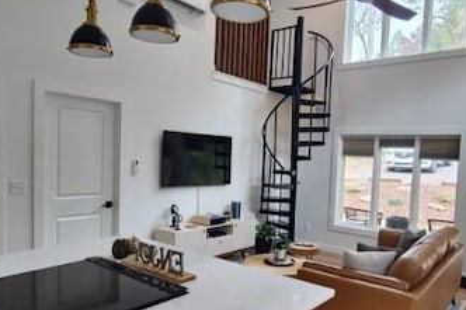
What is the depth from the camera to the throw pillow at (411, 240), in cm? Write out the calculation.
Edges: (398, 250), (423, 229)
Actual size across the view ≈ 33.7 cm
Size in the image = √((423 − 398)² + (250 − 229)²) = 33 px
Focal length ≈ 380 px
Distance from the camera = focal length × actual size / size in the image = 380 × 33.7 / 33 = 388.1 cm
